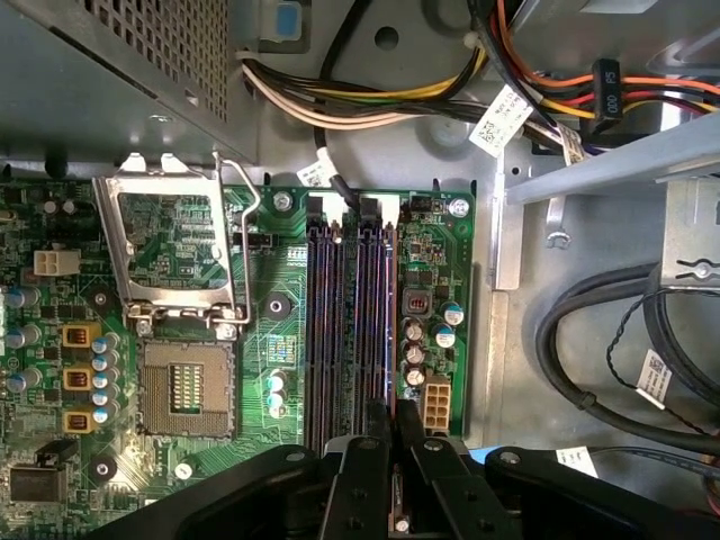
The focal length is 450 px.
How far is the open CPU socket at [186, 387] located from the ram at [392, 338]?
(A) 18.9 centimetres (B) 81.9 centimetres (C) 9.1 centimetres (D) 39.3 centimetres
C

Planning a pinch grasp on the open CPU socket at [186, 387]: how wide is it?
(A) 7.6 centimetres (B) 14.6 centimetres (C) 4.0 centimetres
C

